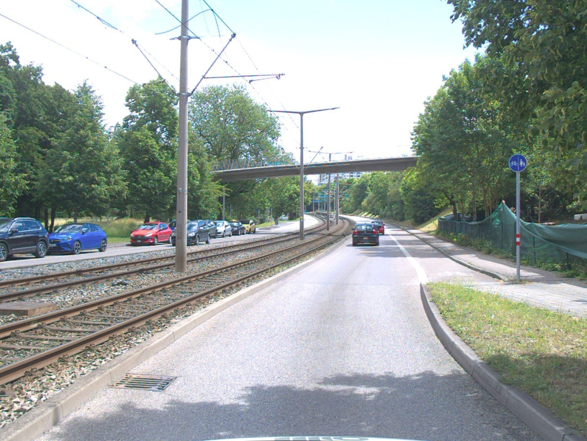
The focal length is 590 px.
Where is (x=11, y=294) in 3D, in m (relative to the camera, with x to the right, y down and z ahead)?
(-5.66, 1.43, 11.88)

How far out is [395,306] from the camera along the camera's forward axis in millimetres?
10684

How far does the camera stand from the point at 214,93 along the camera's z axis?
73891 mm

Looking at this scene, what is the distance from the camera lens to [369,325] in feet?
29.1

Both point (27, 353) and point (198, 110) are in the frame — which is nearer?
point (27, 353)

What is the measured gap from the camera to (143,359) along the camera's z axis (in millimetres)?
6110

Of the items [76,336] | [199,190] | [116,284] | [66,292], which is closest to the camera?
[76,336]

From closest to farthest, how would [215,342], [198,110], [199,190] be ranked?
[215,342] < [199,190] < [198,110]

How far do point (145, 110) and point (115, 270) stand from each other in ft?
102

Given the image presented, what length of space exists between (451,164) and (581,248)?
53.2ft

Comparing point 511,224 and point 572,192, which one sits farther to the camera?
point 511,224

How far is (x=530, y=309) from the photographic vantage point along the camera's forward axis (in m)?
8.85

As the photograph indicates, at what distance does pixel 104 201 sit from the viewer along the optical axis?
37385 mm

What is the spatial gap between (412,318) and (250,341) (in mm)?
3146

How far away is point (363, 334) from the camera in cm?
812

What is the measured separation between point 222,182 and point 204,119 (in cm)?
1030

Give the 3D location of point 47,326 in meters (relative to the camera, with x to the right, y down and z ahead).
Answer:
(-3.82, 1.56, 9.19)

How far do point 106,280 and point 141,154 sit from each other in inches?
1286

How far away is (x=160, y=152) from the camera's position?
46.6m

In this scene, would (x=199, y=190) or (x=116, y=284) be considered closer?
(x=116, y=284)

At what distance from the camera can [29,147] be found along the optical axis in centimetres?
4118

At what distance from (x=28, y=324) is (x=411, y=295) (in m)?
7.30

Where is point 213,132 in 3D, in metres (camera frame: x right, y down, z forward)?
(-9.61, -10.08, 71.06)
